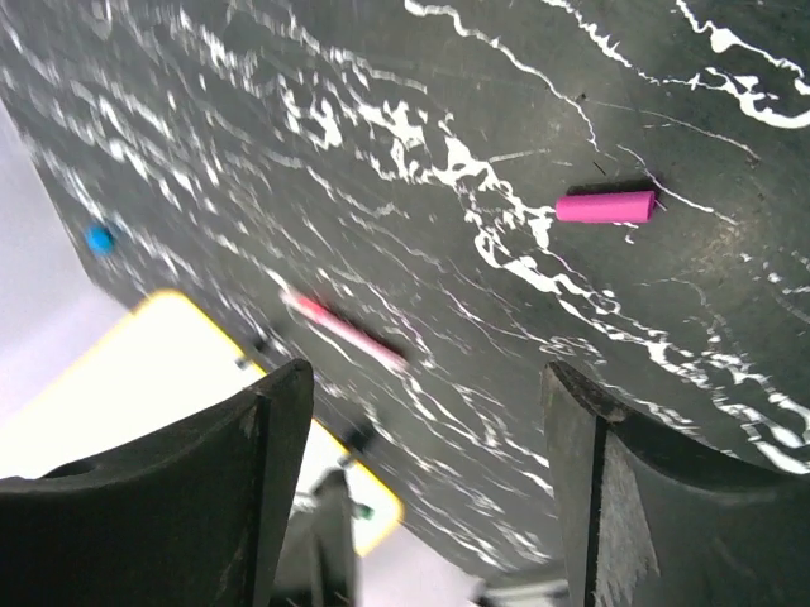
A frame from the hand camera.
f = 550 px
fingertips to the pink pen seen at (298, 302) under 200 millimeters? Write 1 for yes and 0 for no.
0
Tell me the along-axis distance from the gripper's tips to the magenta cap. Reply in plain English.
The magenta cap is 86 millimeters ahead.
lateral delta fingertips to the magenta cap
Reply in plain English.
77 millimeters to the right, more or less.
